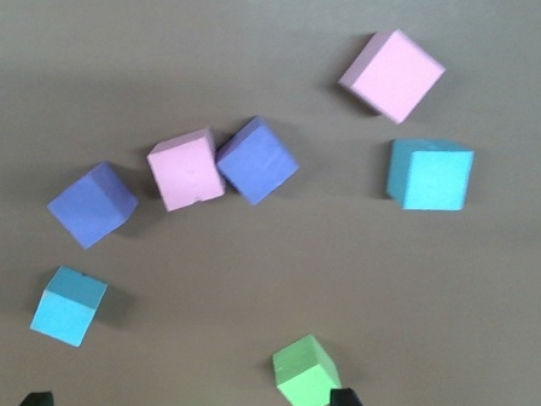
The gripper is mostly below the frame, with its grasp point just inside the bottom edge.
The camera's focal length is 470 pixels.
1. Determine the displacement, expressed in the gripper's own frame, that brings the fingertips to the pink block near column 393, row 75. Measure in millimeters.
right by 165 mm, up by 164 mm and forward by 276 mm
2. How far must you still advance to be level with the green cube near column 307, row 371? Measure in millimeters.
approximately 376 mm
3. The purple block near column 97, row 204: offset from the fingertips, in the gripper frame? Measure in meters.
left by 0.117 m, up by 0.044 m and forward by 0.324 m
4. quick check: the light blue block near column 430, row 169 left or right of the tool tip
right
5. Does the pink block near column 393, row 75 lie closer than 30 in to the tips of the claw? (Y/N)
Y
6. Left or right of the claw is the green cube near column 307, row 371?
right
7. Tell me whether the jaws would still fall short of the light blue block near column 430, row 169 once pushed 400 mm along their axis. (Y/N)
N
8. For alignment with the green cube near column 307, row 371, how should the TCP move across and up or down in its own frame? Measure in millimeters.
right by 112 mm and down by 159 mm
